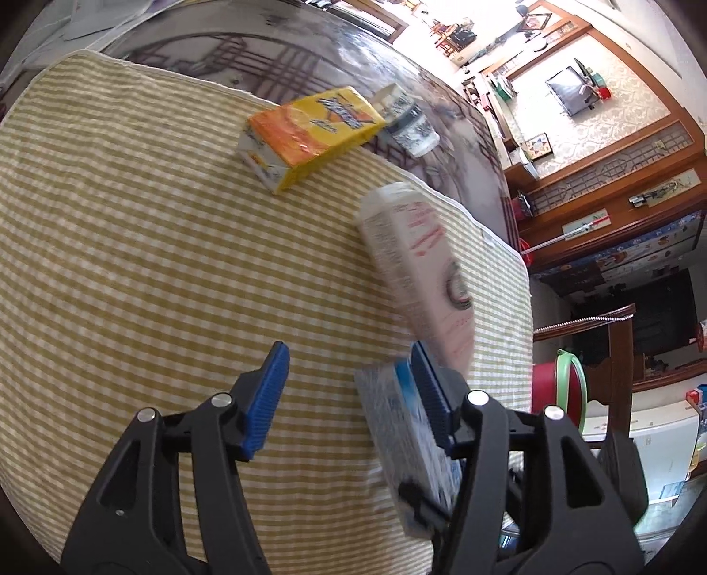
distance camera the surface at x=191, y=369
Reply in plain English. The surface at x=191, y=369 lies at roughly 13.6 cm from the camera.
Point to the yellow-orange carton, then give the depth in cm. x=305, y=133, 18.1 cm
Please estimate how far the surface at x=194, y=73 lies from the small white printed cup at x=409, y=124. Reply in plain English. Taking depth into account, the surface at x=194, y=73 and the small white printed cup at x=409, y=124 are 24.4 cm apart.
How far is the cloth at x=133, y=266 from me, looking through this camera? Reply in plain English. From where the picture was taken, the cloth at x=133, y=266 is about 13.0 cm away.
